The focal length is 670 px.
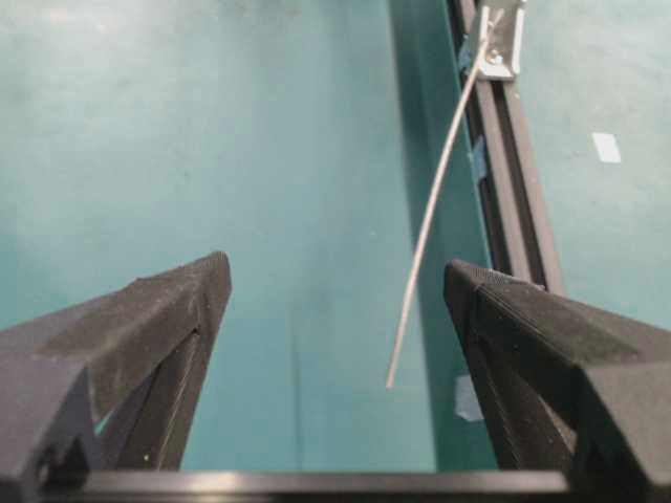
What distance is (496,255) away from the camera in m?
0.27

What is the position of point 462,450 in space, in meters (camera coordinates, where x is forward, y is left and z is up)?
(0.249, -0.052, -0.076)

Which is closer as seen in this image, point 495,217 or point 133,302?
point 133,302

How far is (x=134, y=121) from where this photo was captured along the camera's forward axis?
0.32 meters

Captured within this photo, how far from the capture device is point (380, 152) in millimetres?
320

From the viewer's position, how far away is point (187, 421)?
0.451ft

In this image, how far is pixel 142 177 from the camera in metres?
0.30

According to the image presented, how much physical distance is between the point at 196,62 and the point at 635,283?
23.6 centimetres

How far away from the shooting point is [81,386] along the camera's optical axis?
8.9cm

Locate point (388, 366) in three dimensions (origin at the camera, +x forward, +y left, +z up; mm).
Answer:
(264, -25, -48)

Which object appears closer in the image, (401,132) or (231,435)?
(231,435)

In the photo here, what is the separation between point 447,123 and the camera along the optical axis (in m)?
0.33

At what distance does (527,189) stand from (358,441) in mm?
121

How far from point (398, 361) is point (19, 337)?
185mm

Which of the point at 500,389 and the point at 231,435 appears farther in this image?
the point at 231,435

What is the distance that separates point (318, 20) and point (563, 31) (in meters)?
0.14

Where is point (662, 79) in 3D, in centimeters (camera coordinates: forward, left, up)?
(36.9, -18.8, 9.3)

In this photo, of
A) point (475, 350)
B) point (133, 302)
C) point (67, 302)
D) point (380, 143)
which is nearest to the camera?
point (133, 302)

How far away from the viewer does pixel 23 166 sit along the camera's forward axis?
296 mm

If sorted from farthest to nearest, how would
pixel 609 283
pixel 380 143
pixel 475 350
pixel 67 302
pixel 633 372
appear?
pixel 380 143 → pixel 609 283 → pixel 67 302 → pixel 475 350 → pixel 633 372

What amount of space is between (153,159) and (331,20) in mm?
132

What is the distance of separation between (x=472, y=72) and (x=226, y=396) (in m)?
0.18

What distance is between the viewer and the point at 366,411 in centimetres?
25.4
